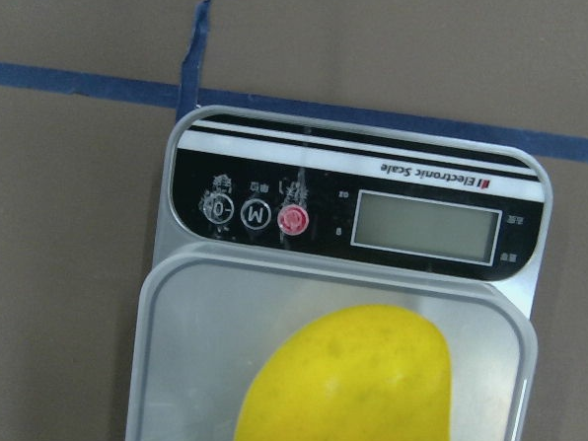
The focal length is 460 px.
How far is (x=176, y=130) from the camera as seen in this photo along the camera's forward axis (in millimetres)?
177

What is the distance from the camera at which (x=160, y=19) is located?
0.629 ft

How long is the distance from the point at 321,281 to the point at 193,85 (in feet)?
0.32

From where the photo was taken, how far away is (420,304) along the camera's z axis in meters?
0.16

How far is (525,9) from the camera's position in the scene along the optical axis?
18.3 centimetres

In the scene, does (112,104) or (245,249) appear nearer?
(245,249)

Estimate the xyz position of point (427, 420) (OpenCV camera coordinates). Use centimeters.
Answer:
(4.3, 6.4, 14.4)

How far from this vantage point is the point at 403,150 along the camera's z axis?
17.3cm

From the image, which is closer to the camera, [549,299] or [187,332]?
[187,332]

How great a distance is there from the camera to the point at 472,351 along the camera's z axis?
0.16 m

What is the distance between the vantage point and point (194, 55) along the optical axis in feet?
0.63

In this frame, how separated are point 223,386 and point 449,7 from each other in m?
0.17

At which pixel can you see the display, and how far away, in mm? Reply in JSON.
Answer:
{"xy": [425, 229], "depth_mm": 175}

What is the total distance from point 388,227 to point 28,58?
0.17 metres

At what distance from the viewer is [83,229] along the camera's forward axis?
0.20 meters

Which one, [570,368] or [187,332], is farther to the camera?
[570,368]

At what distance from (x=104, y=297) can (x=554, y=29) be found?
219mm

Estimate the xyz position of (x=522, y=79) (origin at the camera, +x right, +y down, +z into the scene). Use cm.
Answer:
(9.2, -5.7, 18.5)
